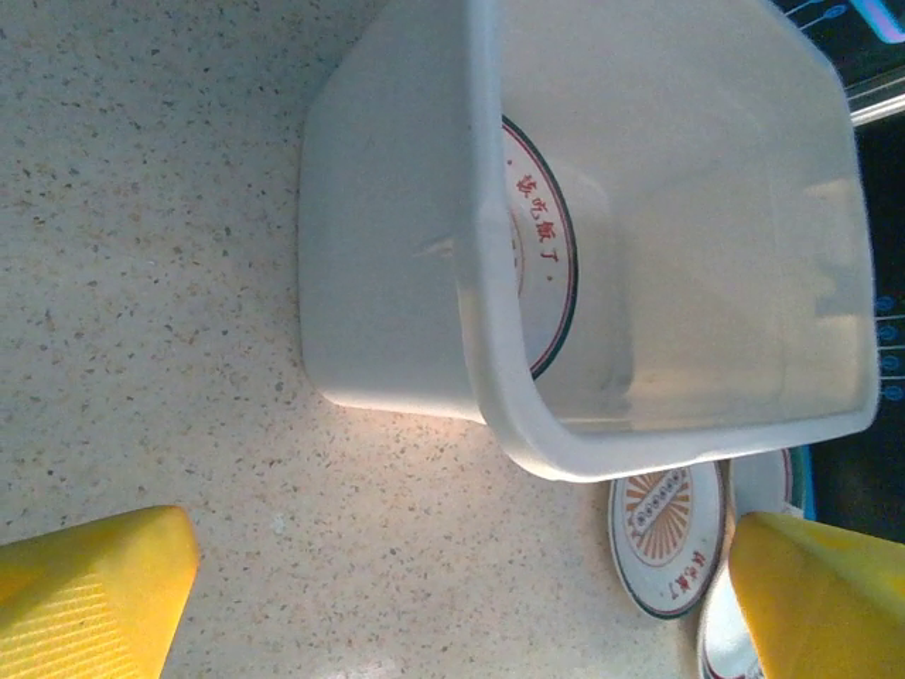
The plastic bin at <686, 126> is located 36.8 cm from the end effector's fingertips.
